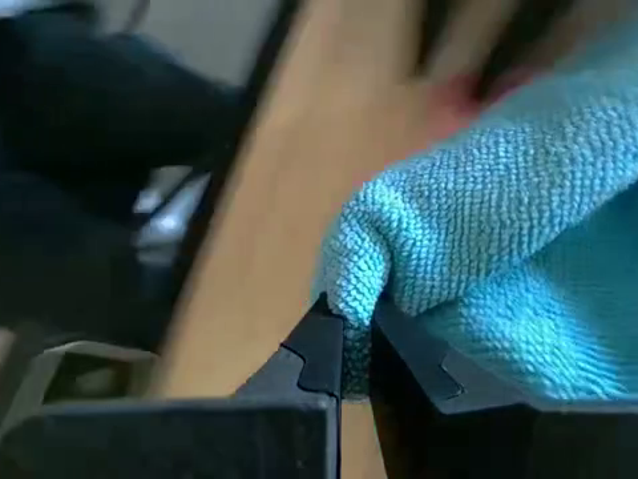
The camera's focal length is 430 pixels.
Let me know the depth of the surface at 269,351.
6.8 inches or so.

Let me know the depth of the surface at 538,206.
3.9 inches or so.

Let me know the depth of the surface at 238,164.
8.3 inches or so.

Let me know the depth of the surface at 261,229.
7.6 inches or so.

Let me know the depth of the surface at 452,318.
4.1 inches or so.

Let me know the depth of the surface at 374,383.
3.3 inches or so.

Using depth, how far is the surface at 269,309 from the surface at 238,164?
roughly 3.0 inches

